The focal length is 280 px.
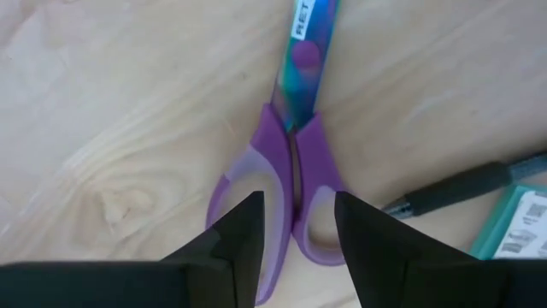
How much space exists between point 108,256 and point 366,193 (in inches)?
5.40

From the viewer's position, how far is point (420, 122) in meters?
0.11

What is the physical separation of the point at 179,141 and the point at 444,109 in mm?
110

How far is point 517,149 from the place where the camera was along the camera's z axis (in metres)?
0.11

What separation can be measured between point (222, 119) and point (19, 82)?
0.09 metres

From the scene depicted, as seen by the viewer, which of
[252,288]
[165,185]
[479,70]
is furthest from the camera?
[165,185]

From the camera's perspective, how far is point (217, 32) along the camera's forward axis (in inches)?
4.01

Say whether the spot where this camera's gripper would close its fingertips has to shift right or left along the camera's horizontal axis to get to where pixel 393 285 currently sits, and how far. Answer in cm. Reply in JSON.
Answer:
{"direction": "right", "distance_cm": 1.7}

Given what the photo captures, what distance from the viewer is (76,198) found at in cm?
13.3

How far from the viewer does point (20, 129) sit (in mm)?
121

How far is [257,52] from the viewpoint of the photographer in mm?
104

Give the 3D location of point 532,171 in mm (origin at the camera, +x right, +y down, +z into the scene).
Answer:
(105, 6, 111)

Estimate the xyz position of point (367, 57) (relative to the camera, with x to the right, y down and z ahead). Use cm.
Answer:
(3.4, -3.7, 10.3)

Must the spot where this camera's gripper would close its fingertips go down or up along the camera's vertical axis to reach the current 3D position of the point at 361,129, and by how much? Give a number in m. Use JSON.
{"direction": "up", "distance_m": 0.030}

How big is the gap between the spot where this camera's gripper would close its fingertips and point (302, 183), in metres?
0.009

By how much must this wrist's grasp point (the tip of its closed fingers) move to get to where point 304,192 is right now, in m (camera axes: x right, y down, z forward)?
(0.002, -0.004, 0.005)

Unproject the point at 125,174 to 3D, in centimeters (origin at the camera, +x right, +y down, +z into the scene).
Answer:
(-6.9, 0.8, 12.7)

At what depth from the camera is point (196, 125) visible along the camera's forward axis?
0.381ft

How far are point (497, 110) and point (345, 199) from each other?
0.236 ft

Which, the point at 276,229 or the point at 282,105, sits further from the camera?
the point at 276,229

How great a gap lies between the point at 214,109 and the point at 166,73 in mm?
23

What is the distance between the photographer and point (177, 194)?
0.13 meters

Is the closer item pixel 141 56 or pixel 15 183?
pixel 141 56

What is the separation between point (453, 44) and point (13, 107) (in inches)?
7.03

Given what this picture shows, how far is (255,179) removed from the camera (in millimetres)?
120

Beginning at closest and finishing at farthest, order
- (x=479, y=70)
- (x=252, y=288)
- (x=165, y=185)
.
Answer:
(x=252, y=288), (x=479, y=70), (x=165, y=185)
